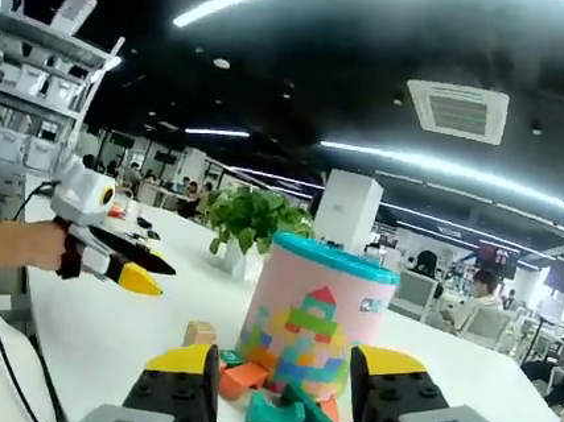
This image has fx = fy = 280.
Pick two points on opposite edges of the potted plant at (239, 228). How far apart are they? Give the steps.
Actual size ≈ 30.3 cm
Opposite edges: (210, 245), (287, 201)
Apparent size = √((287 - 210)² + (245 - 201)²) = 89 px
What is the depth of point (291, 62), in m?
2.801
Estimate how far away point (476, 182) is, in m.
3.708
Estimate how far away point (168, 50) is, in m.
3.170
